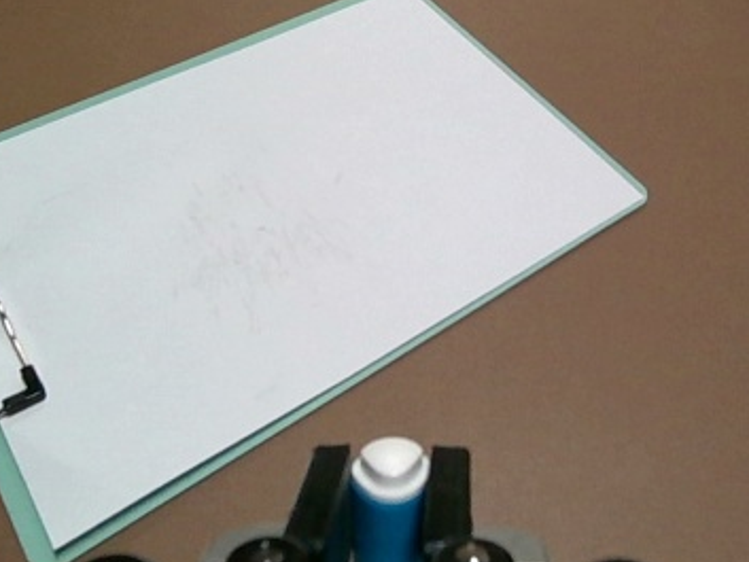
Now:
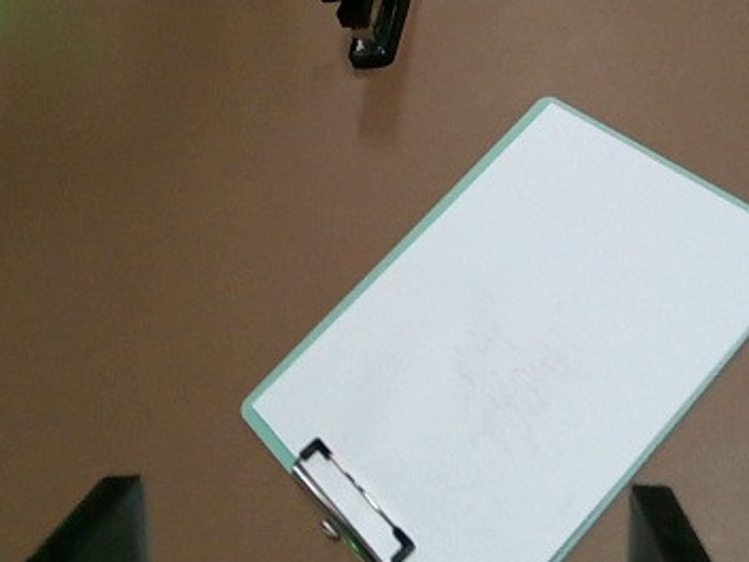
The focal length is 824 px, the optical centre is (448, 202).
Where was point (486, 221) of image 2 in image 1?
[287, 73]
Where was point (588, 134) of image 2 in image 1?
[434, 26]
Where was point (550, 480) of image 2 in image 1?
[258, 358]
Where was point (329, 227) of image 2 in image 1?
[94, 29]
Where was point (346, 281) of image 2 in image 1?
[90, 86]
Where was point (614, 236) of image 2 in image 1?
[429, 126]
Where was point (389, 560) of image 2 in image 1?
[0, 404]
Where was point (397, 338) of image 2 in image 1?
[127, 159]
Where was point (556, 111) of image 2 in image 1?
out of view
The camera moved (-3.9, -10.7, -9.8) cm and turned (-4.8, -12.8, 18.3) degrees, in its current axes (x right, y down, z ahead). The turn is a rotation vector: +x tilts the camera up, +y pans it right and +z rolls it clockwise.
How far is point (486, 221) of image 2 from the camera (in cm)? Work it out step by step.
In image 1: (287, 73)
Lens distortion: small
Corrected for the turn = (287, 73) rotated by (4.8, 12.8, -18.3) degrees = (426, 34)
Parallax in y = 34 - 221 = -187 px
Pixels from centre = 34 - 202 = -168 px
Depth = (focal length × move down - pixels from centre × move ahead) / parallax = (824 × (-10.7) - (-168) × (-9.8)) / (-187) = (-8816.8 - 1646.4) / (-187) = -10463.2 / (-187) = 56.0 cm
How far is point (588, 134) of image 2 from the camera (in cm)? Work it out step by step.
In image 1: (434, 26)
Lens distortion: small
Corrected for the turn = (434, 26) rotated by (4.8, 12.8, -18.3) degrees = (551, -66)
Parallax in y = -66 - 134 = -200 px
Pixels from centre = -66 - 202 = -268 px
Depth = (focal length × move down - pixels from centre × move ahead) / parallax = (824 × (-10.7) - (-268) × (-9.8)) / (-200) = (-8816.8 - 2626.4) / (-200) = -11443.2 / (-200) = 57.2 cm
